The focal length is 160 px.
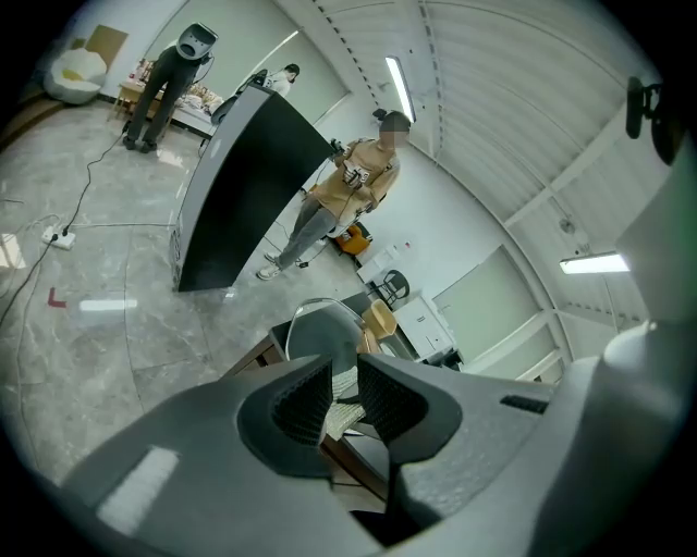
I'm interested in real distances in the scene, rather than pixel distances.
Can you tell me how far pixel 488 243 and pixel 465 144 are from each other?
6.031 feet

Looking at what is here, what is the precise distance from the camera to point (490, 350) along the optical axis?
2419 mm

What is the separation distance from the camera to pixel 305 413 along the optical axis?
0.242 feet

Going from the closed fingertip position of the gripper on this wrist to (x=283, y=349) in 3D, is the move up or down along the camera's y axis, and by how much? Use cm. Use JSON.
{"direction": "down", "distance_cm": 6.8}

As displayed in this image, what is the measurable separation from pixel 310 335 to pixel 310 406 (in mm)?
227

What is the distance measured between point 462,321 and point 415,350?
110.7 centimetres

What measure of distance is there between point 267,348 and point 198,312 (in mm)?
851

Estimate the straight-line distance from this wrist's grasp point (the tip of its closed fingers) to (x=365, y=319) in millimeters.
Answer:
415

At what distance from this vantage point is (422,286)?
3.031m

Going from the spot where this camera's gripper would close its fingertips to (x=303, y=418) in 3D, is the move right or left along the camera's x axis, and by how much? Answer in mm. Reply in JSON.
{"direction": "left", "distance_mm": 31}

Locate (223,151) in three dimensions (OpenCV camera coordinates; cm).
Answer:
(-42.2, -42.3, 41.1)

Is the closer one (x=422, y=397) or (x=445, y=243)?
(x=422, y=397)

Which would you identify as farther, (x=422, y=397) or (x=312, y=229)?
(x=312, y=229)

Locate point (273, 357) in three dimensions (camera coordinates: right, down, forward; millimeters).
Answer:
(-124, 146, 254)

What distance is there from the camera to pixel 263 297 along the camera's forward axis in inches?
47.12

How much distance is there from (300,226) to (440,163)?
132.14 inches

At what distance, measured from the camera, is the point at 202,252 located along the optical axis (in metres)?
0.627

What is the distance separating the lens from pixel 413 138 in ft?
9.684

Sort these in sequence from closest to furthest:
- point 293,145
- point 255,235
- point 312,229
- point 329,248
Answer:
1. point 293,145
2. point 255,235
3. point 312,229
4. point 329,248

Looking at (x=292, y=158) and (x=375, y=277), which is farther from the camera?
(x=375, y=277)

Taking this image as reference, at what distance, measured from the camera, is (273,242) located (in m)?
1.767

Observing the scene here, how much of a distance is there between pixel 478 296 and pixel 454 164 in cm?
268.9

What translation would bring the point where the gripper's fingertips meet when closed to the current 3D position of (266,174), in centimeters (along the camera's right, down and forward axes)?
(-31.5, -43.8, 43.4)

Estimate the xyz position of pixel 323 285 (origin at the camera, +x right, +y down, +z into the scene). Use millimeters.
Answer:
(-270, 150, 2027)

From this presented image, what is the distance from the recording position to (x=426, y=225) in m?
3.024

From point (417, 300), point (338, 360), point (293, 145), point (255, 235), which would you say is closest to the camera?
point (338, 360)

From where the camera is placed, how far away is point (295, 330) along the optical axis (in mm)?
277
